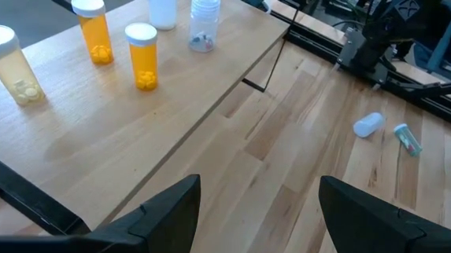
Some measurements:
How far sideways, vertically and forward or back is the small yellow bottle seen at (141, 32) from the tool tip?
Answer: left 3.8 in, up 2.8 in and forward 5.6 in
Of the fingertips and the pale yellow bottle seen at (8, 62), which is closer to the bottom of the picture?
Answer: the fingertips
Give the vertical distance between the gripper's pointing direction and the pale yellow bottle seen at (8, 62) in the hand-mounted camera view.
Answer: up 1.9 in
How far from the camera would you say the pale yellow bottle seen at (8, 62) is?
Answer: 7.5 in
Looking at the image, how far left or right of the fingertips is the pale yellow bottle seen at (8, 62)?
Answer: left 7.3 in
